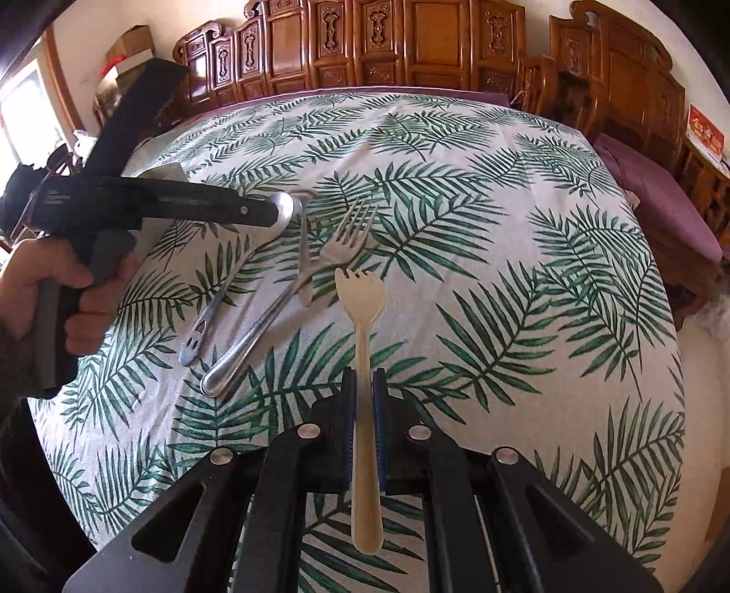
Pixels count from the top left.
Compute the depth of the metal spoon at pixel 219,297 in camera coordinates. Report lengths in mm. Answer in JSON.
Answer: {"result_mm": 191}
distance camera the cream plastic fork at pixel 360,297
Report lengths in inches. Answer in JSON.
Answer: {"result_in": 6.3}
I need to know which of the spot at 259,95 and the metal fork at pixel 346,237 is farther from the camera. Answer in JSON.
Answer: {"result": "spot at 259,95"}
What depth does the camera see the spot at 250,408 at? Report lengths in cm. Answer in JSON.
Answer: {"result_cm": 14.6}
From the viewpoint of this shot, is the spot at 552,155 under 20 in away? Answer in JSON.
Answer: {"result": true}
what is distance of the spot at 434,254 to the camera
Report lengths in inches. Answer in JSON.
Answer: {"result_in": 7.6}
